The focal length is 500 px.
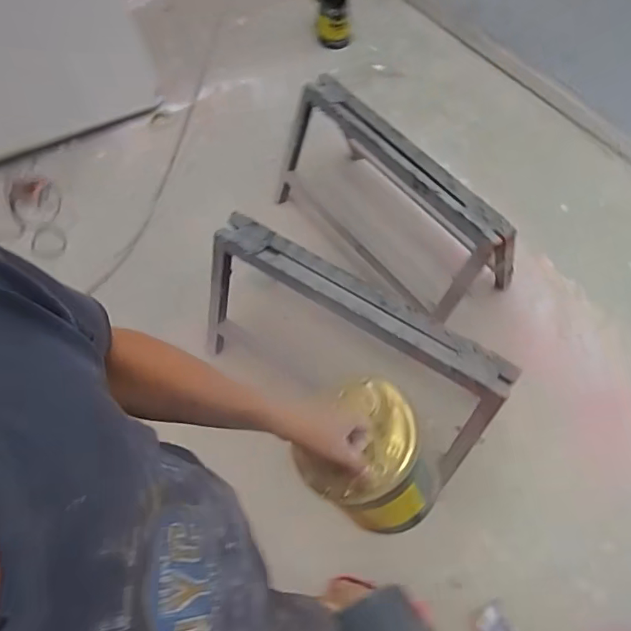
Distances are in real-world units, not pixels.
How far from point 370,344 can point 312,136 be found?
807mm

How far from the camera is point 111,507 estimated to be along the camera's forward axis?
26.2 cm

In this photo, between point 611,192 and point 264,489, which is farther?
point 611,192

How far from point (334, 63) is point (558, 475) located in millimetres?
2037

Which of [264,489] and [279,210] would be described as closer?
[264,489]

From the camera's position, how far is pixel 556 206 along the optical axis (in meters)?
1.86

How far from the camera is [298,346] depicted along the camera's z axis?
1.68 m

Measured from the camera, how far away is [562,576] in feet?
4.15

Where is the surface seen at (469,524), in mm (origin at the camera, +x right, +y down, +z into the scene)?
(421, 569, 1363)

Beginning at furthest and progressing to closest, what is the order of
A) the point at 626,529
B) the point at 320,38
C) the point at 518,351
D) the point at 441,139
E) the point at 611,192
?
1. the point at 320,38
2. the point at 441,139
3. the point at 611,192
4. the point at 518,351
5. the point at 626,529

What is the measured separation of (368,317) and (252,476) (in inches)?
23.70

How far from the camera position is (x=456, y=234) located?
1.59 m

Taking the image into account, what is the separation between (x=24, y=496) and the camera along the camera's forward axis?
215 millimetres

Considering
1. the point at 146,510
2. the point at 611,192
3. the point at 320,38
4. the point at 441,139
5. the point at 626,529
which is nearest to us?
the point at 146,510

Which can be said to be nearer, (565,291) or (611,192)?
(565,291)

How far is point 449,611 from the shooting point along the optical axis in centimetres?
123.4

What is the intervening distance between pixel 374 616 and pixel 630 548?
1.13 m

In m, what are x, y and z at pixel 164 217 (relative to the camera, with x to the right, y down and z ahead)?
(-0.610, -0.396, 2.018)

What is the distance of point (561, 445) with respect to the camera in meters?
1.39

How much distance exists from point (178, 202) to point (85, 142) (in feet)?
1.79

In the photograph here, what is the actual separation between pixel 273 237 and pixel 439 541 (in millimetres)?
925

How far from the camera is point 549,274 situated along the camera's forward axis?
1.72m

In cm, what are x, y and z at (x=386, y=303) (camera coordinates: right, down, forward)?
(17.0, -2.7, 118.8)
